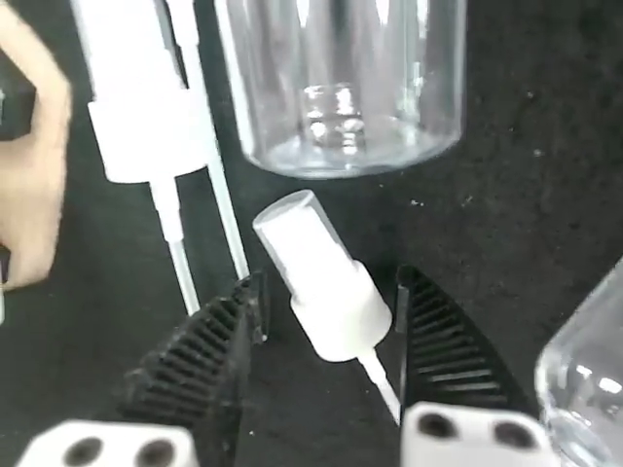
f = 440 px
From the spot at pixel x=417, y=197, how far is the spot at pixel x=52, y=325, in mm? 120
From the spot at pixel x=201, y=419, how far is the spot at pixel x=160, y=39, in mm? 78
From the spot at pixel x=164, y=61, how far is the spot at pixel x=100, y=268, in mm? 67
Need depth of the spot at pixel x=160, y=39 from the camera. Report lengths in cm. 9.4
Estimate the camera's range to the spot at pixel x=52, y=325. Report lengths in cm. 14.2
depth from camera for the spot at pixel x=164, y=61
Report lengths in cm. 9.6
